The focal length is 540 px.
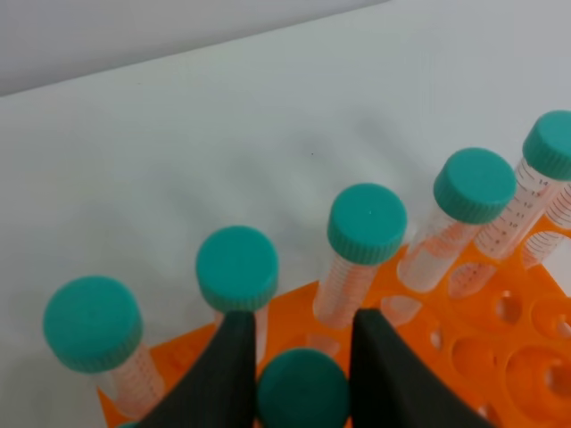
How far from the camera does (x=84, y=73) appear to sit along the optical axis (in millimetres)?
316

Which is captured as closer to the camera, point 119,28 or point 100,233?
point 100,233

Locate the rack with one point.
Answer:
(500, 329)

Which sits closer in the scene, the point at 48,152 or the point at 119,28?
the point at 48,152

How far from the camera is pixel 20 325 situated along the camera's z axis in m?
0.226

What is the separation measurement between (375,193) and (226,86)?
0.653 feet

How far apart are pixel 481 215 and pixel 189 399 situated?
0.097 metres

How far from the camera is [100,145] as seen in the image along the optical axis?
28.2 cm

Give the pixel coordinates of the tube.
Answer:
(302, 391)

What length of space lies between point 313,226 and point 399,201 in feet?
0.429

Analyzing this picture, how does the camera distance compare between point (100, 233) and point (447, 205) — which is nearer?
point (447, 205)

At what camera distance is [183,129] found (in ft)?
0.961

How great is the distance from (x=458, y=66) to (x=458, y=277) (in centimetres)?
17.0

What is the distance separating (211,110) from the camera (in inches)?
11.91

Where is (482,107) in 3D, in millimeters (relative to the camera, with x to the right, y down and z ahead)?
(112, -63, 318)

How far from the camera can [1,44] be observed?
281 mm

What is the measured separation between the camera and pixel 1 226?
0.823ft

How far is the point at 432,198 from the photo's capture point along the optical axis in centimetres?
28.1

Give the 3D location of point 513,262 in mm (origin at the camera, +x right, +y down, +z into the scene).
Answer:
(87, 18, 214)
